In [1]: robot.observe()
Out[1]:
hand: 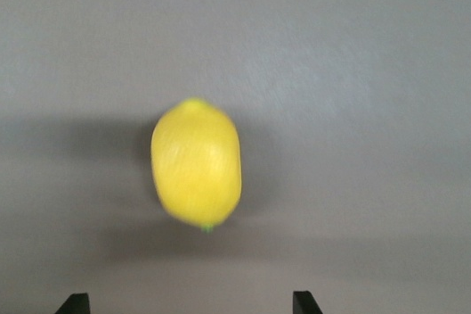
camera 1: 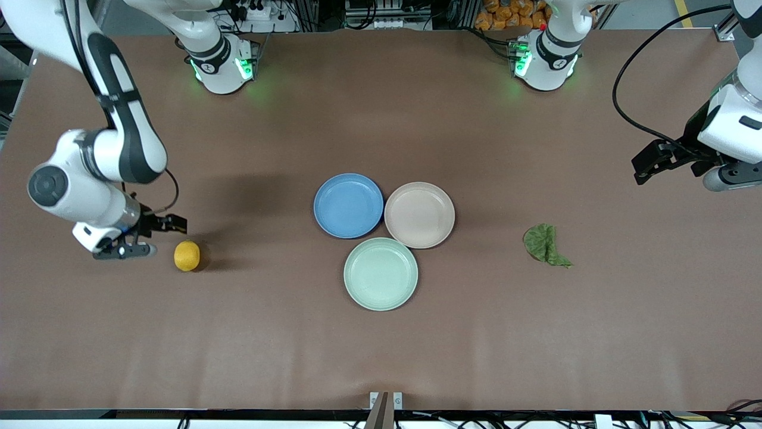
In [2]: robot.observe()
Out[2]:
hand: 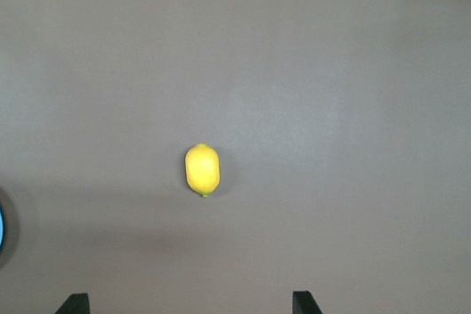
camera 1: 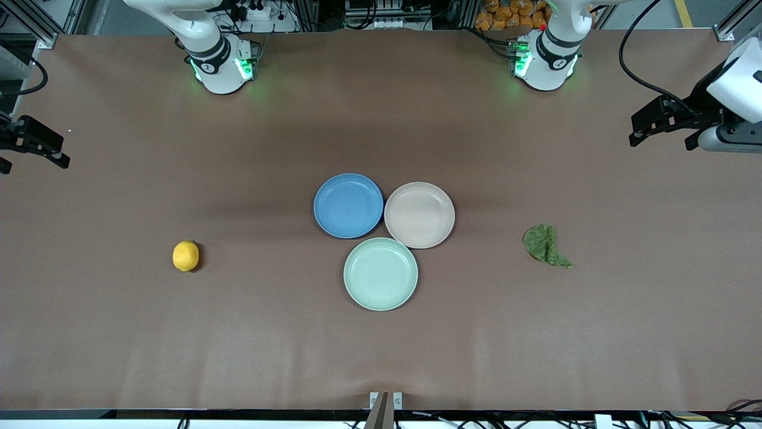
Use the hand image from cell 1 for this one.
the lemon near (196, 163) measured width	5.6cm
